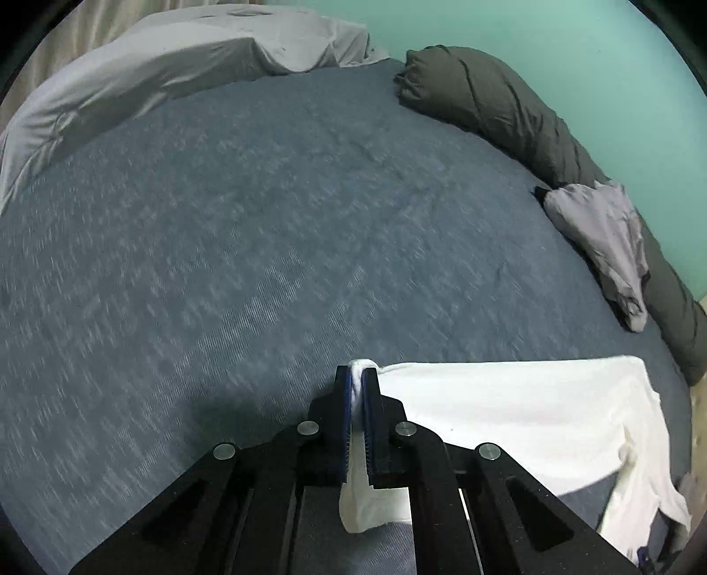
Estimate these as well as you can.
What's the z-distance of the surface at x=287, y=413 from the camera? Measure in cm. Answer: 14.5cm
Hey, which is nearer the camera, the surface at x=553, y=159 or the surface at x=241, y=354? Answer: the surface at x=241, y=354
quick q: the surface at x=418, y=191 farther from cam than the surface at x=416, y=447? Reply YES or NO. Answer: YES
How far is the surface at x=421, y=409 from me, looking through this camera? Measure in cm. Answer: 15.5cm
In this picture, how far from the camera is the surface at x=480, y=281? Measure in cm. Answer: 25.9cm
